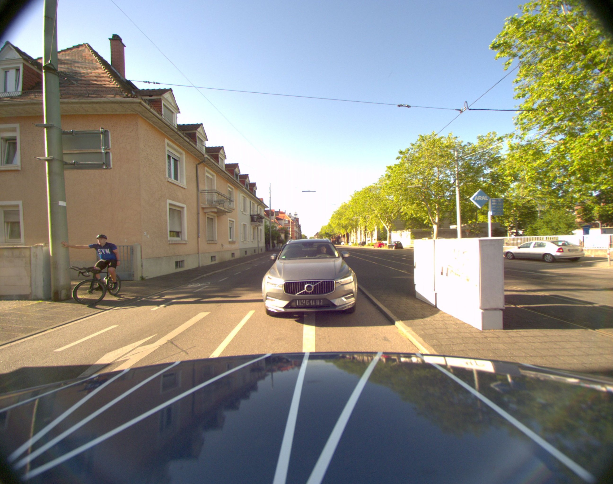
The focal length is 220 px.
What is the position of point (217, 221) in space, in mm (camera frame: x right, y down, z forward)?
(-7126, -1794, 16937)

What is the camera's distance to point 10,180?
9.20 meters

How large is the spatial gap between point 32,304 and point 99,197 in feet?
17.1

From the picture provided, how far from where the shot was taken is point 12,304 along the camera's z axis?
5.80 metres

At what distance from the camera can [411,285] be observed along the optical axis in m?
7.30

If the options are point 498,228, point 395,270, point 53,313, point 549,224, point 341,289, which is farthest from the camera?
point 498,228

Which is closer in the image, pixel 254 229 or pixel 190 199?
pixel 190 199

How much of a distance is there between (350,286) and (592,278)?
10.3 metres

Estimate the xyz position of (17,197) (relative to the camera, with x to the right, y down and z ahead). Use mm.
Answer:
(-12426, -1985, 9223)

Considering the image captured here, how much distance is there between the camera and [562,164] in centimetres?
1224

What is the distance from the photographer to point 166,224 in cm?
1095

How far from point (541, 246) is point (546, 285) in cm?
1170

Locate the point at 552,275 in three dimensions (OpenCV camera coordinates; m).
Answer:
(9.54, 1.22, 8.40)

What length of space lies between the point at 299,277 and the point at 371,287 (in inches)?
153

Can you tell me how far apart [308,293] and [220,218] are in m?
15.8

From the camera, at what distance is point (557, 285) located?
676cm

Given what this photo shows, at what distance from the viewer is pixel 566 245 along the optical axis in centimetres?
1360

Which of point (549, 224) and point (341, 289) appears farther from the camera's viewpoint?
point (549, 224)

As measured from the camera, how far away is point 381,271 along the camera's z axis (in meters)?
10.8

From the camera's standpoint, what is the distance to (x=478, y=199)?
2358 centimetres

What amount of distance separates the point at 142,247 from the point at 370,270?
10734mm

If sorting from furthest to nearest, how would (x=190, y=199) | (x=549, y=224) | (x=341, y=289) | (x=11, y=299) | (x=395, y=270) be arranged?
(x=549, y=224)
(x=190, y=199)
(x=395, y=270)
(x=11, y=299)
(x=341, y=289)

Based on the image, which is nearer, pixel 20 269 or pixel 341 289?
pixel 341 289
